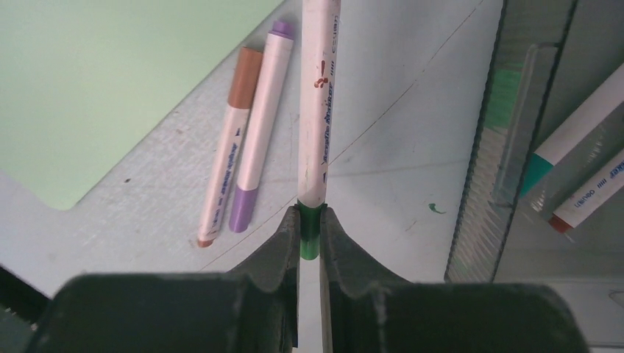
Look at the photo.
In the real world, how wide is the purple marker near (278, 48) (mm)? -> 13 millimetres
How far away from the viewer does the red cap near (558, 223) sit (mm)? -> 190 millimetres
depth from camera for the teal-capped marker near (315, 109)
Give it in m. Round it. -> 0.12 metres
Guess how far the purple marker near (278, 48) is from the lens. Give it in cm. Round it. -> 16 centimetres
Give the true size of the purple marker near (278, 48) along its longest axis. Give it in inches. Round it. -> 5 inches
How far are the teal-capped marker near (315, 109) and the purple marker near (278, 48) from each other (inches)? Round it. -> 2 inches
